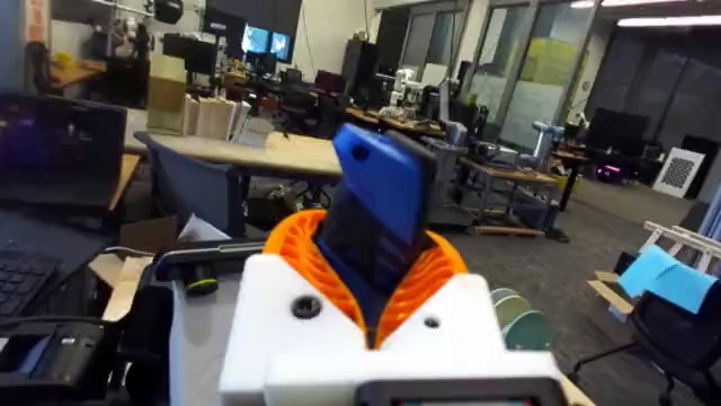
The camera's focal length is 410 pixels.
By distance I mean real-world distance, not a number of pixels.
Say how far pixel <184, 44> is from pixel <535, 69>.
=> Approximately 4.36 meters.
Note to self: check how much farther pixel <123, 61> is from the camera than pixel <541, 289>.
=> Approximately 0.76 meters.
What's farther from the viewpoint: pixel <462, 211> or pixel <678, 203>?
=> Pixel <678, 203>.
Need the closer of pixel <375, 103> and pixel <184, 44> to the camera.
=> Pixel <184, 44>.
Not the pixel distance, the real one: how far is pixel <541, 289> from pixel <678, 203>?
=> Approximately 3.26 meters.
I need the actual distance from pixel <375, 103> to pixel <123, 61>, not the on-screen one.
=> Approximately 2.68 meters.
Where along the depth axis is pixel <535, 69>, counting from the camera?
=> Approximately 5.55 meters.
